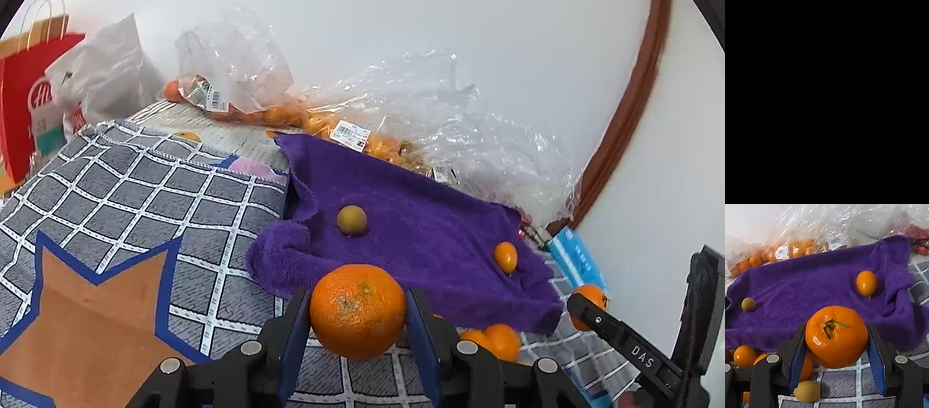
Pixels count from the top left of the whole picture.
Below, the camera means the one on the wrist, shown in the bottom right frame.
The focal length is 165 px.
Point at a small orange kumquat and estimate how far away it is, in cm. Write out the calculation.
Location: (866, 283)
Endpoints: (866, 270), (866, 296)
Apparent size = 296 - 270 = 26 px
Physical size ≈ 3.9 cm
Depth = focal length × physical size / apparent size = 165 × 3.9 / 26 = 24.8 cm
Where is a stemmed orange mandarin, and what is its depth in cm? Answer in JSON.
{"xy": [837, 336], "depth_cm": 9.2}
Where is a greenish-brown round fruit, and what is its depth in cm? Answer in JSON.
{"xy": [748, 304], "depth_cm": 27.1}
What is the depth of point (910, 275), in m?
0.198
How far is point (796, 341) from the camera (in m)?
0.091
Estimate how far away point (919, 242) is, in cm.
32.0
